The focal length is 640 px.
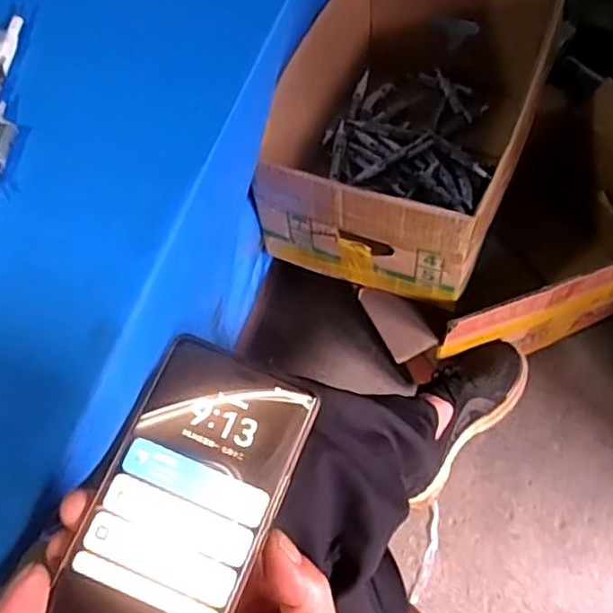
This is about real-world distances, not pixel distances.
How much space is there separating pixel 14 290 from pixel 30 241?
0.038 metres

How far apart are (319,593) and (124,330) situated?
220mm

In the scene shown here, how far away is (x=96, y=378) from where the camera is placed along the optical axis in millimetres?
413

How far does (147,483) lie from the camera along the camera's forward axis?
0.288 meters

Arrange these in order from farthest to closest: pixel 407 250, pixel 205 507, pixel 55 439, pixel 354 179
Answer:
pixel 354 179 → pixel 407 250 → pixel 55 439 → pixel 205 507

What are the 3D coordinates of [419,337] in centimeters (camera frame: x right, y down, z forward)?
(15.4, 4.2, 86.6)

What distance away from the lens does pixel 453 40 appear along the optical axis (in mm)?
1000

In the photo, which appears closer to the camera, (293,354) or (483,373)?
(483,373)

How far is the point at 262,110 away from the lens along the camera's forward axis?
0.598m

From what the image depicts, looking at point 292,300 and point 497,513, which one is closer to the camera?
point 497,513

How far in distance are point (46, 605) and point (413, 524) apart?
77.2 centimetres

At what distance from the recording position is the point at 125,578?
0.278 meters

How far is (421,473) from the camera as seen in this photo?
0.676 meters

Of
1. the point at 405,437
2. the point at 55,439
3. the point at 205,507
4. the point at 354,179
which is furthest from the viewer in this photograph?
the point at 354,179

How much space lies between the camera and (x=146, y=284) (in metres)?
0.436

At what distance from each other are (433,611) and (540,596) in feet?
0.501

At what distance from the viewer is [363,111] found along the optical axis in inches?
39.85

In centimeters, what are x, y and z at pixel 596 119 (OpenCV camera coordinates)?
(45.7, -29.4, 99.6)

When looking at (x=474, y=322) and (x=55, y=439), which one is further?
(x=474, y=322)

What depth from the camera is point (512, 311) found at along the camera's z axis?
2.684 feet

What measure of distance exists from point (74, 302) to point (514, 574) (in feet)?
2.550

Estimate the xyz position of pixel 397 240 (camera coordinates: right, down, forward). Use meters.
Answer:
(0.108, -0.078, 0.756)

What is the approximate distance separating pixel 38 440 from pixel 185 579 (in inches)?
6.52
